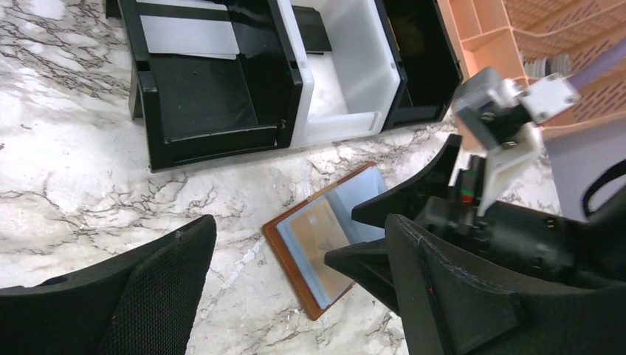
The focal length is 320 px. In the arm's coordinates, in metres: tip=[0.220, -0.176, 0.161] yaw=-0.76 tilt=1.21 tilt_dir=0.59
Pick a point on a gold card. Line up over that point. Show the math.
Gold card: at (316, 227)
Spot straight below the gripper: (215, 244)
Error right in the picture ~ 0.095 m
Error up in the picture ~ 0.020 m
Picture right, in the arm's axes = (cos(yaw), sin(yaw)) = (cos(-0.76), sin(-0.76)) = (0.725, -0.689)
Picture up, in the arm's axes = (-sin(yaw), cos(yaw)) = (0.689, 0.725)
Move = error right * picture right + error up * picture up = 0.095 * (0.725, -0.689) + 0.020 * (0.689, 0.725) = (0.083, -0.051) m
Goal = tip + move = (0.220, -0.176) + (0.083, -0.051) = (0.303, -0.227) m
Distance to move = sqrt(0.083**2 + (-0.051)**2) = 0.097 m
Lined up before the move (within 0.02 m)? 0.097 >= 0.02, so no
